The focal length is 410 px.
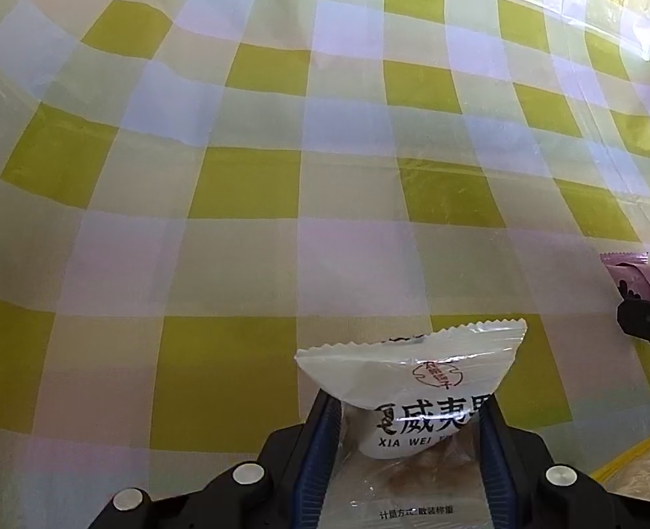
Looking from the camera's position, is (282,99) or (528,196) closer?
(528,196)

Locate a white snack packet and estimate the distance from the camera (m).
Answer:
(412, 380), 0.094 m

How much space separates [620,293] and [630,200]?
127 mm

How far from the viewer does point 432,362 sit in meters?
0.096

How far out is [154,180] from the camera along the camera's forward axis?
0.206 m

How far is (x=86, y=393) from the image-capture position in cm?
13.9

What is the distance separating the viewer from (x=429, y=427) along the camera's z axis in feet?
0.298

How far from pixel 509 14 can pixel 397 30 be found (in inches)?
5.00

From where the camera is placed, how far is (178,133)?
225mm

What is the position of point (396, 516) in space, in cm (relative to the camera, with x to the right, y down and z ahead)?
(1.7, 6.9, 9.6)

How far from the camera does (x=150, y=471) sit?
12.4 cm

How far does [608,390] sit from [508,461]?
12.1 cm

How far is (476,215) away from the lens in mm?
215

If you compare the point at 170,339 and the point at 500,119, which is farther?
the point at 500,119

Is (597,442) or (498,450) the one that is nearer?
(498,450)

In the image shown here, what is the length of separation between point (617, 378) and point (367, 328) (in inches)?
4.90

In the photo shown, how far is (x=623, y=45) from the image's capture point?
0.338 metres

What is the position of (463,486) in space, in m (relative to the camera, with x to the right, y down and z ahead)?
(0.035, 0.060, 0.094)
